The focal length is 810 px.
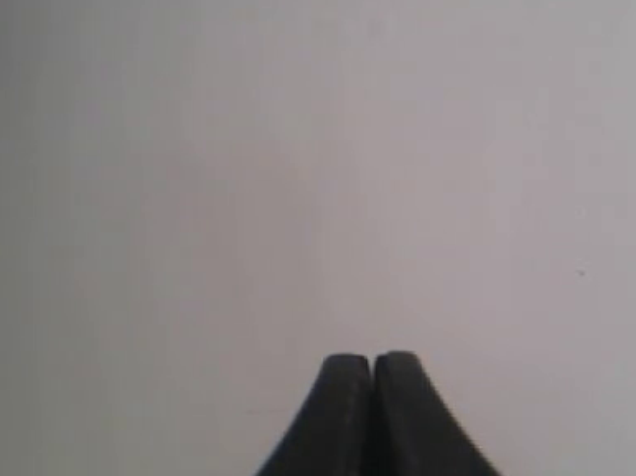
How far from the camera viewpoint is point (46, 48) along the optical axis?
30.09 inches

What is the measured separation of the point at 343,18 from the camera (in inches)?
27.81

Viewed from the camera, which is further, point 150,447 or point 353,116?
point 150,447

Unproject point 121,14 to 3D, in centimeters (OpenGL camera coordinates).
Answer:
(-18.0, 20.6, -74.7)

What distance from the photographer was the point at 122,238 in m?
0.775

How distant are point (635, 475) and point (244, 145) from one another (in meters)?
0.436

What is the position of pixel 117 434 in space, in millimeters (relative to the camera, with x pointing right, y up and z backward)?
(-189, -185, -800)

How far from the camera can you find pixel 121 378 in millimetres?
793

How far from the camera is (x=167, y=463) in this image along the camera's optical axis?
2.605ft

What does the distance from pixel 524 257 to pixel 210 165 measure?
0.295m

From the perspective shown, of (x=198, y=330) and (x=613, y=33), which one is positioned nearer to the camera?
(x=613, y=33)

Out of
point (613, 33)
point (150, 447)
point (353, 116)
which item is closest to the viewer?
point (613, 33)

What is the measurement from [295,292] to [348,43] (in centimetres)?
23.0

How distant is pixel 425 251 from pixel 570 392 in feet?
0.556

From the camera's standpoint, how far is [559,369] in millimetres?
687

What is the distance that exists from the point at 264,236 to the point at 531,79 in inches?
10.83

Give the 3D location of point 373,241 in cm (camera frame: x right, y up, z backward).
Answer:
(4.9, -0.3, -72.4)

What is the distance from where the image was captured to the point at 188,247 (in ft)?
2.512

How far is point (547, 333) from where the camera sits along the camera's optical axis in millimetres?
688

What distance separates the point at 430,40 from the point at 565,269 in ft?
0.744

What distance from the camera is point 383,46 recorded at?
70.1 cm

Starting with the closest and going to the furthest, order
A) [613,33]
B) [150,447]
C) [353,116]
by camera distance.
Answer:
1. [613,33]
2. [353,116]
3. [150,447]
